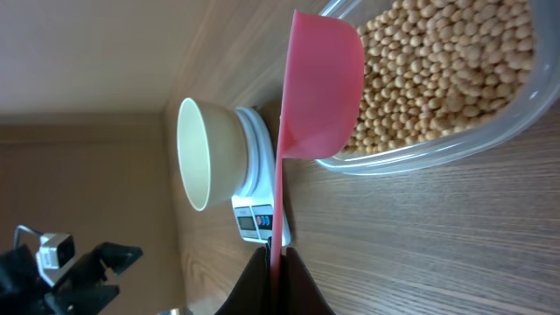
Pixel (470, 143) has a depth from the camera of 133 mm.
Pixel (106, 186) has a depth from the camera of 1044 mm.
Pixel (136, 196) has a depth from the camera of 1088 mm.
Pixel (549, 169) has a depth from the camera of 160 mm.
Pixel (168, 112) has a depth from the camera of 1047 mm.
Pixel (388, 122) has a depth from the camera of 192 mm.
